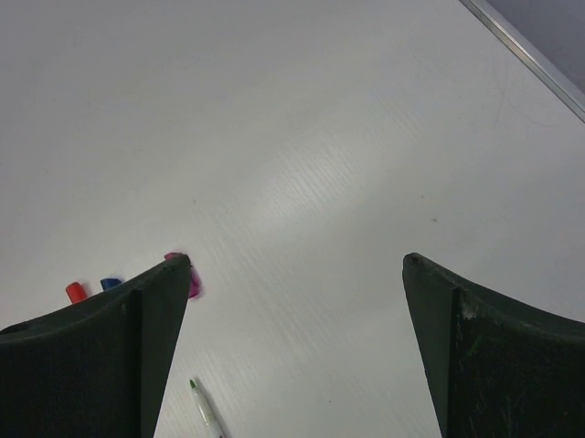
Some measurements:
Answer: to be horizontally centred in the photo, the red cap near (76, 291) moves right.
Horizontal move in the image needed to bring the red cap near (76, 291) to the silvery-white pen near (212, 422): right.
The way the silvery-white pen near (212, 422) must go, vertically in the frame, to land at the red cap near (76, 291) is up.
